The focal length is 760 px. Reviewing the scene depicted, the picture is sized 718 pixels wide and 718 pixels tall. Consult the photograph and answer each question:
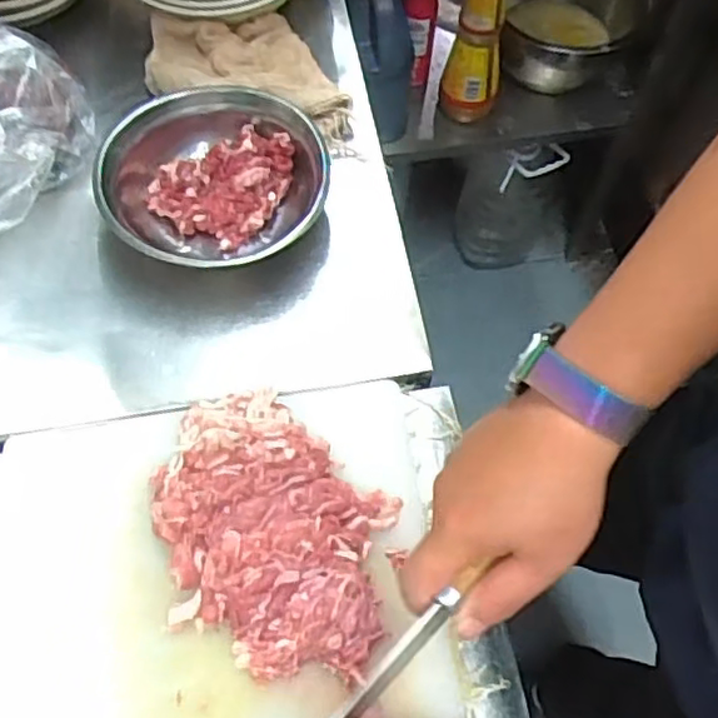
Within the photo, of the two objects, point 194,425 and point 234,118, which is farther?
point 234,118

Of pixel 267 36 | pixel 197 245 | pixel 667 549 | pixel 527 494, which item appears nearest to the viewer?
pixel 527 494

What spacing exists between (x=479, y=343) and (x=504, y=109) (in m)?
0.48

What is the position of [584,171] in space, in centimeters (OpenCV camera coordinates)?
(42.4, -35.1, 142.5)

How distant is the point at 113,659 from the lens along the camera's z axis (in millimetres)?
479

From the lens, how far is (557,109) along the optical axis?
1176 mm

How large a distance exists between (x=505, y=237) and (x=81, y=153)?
3.226 feet

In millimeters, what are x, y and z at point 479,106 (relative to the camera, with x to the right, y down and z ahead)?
(179, -375, 1129)

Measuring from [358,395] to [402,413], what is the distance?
3.5 cm

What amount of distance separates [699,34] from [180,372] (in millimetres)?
984

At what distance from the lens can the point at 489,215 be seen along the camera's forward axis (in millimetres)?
1453

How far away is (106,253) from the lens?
60.5 cm

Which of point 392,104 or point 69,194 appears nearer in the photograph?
point 69,194

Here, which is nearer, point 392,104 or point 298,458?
point 298,458

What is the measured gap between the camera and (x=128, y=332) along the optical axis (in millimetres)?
571

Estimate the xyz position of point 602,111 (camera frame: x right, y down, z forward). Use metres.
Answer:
(0.383, -0.389, 1.195)

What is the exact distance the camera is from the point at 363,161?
2.148 feet

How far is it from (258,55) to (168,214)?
0.18 meters

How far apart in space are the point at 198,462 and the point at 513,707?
0.26 metres

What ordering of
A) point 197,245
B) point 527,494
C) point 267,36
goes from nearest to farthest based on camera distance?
point 527,494
point 197,245
point 267,36

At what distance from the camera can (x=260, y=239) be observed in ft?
2.02

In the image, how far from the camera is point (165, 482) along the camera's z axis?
51.0 centimetres

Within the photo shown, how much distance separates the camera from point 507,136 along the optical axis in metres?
1.17
